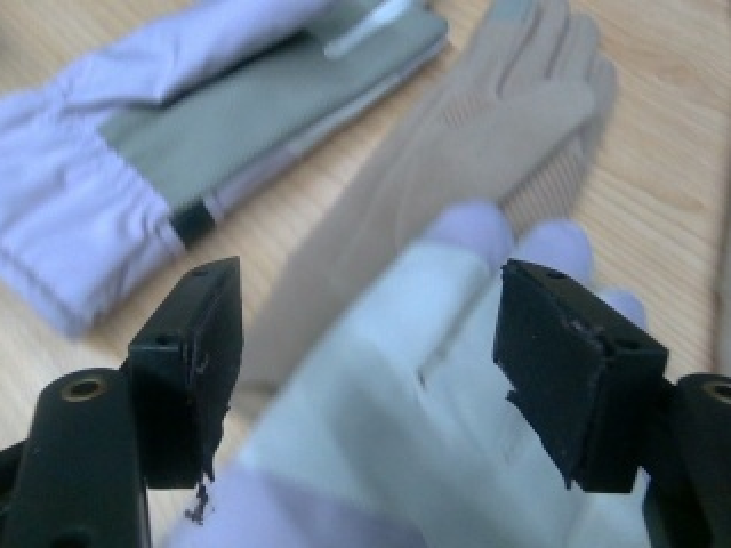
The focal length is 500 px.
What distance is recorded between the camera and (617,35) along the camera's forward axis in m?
0.260

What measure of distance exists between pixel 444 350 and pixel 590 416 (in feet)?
0.228

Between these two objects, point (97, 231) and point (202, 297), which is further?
point (97, 231)

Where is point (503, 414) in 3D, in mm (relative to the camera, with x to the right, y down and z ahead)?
(37, 38, 138)

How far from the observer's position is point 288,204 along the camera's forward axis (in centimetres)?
21.6

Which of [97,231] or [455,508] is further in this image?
[97,231]

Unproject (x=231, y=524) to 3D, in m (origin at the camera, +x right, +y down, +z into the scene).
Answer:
(-0.035, 0.066, 0.127)

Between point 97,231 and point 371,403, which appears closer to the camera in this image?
point 371,403

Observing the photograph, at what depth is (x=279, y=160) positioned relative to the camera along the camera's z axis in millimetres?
204

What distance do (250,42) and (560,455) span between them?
0.189m

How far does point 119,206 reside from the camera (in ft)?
0.589

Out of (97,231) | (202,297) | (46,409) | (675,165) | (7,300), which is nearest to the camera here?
(46,409)

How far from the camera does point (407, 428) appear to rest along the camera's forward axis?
0.135m

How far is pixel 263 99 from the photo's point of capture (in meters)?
0.204

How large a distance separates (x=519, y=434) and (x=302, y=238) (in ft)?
0.379

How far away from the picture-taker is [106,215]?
177 millimetres

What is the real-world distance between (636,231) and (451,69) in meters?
0.111

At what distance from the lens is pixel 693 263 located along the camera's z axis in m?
0.209

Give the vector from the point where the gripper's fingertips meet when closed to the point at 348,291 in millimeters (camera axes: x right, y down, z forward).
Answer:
(-6, 0, 88)

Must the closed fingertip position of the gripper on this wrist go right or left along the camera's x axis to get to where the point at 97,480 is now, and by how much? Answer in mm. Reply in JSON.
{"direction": "left", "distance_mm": 27}

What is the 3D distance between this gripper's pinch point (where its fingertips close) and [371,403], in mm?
39

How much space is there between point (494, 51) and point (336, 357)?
0.549ft

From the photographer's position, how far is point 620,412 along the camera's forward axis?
0.244 ft

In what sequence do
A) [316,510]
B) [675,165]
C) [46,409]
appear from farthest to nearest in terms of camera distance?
[675,165]
[316,510]
[46,409]

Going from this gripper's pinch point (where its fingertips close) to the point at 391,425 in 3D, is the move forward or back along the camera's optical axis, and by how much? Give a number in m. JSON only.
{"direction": "forward", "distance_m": 0.022}

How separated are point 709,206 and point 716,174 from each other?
0.70 inches

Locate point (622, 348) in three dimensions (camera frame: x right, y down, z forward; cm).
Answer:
(3.5, 1.0, 7.2)
